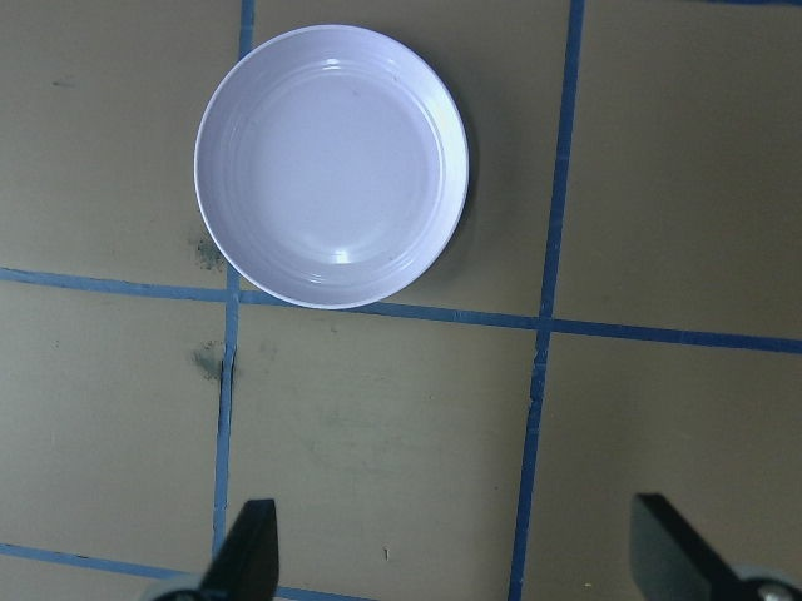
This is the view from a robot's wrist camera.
how wide the plate is (centimeters)? 19.6
For this image, determine the depth of the plate. I need it in centimeters. 42.9
